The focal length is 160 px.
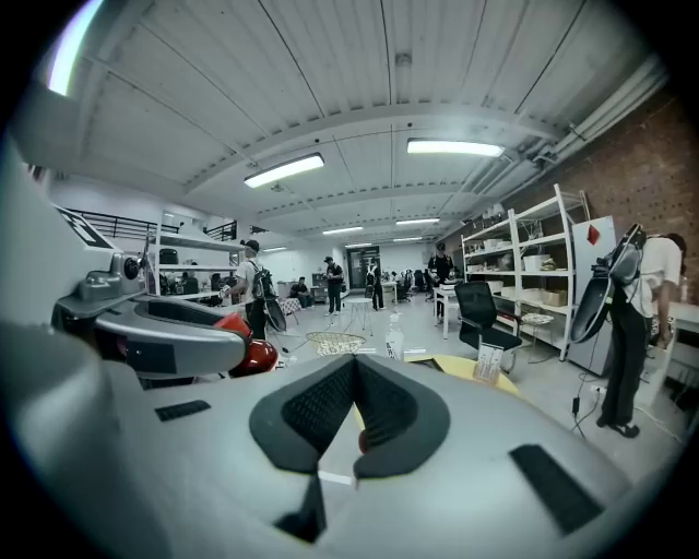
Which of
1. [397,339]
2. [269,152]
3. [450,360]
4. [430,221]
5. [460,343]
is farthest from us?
[430,221]

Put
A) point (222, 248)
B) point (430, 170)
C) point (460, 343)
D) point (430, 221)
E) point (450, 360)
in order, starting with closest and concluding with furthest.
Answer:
point (450, 360) → point (460, 343) → point (430, 170) → point (222, 248) → point (430, 221)

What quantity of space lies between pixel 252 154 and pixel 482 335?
3.182 metres

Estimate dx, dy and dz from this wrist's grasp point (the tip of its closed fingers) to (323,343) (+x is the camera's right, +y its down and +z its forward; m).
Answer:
(-0.289, 0.619, 1.459)

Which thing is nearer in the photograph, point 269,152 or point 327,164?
point 269,152

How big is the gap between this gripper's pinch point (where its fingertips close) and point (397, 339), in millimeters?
471

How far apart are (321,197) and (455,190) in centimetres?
291.4

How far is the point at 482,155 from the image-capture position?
1875 mm

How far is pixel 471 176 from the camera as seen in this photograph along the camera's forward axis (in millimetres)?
2364

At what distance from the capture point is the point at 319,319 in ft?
13.736

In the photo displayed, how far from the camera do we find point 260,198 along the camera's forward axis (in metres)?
3.141

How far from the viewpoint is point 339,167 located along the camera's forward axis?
2.455 m

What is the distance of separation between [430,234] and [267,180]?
15.785 feet

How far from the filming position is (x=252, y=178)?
73.36 inches

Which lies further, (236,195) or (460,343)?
(236,195)

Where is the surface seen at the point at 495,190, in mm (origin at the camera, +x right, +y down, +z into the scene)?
(2776, -1679, 2428)

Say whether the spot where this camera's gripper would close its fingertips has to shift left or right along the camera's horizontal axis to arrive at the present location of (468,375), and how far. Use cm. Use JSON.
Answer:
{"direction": "right", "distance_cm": 48.4}

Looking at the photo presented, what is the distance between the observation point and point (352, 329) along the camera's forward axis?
134.14 inches

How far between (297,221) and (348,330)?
3.533 m

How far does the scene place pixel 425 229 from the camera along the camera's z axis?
16.384 feet

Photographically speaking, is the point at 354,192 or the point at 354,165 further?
the point at 354,192

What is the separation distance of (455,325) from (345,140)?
12.041 ft

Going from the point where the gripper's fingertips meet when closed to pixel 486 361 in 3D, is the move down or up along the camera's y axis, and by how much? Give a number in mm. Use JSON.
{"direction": "down", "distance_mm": 287}

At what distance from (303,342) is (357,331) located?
1097 mm

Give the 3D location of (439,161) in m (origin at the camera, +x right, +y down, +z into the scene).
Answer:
(1.406, -1.884, 2.202)

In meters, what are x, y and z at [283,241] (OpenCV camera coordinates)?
(-2.446, -1.197, 5.445)

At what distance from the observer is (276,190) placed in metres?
2.265
